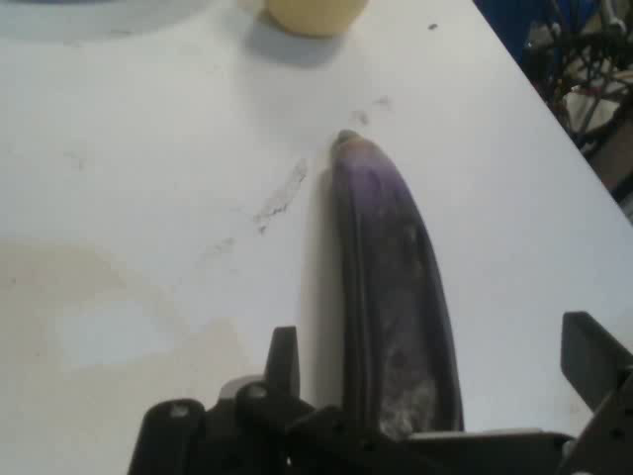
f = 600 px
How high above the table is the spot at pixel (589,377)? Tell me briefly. Its height is 8.6 cm.
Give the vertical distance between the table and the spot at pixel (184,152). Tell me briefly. Its height is 0.0 cm.
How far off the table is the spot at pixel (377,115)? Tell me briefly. Its height is 0.0 cm.
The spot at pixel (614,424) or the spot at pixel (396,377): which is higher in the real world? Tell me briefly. The spot at pixel (614,424) is higher.
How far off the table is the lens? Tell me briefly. The camera is at 21.2 cm.
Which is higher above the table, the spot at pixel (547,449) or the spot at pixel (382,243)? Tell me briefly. It's the spot at pixel (547,449).
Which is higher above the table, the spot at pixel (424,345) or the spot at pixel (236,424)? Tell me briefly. It's the spot at pixel (236,424).
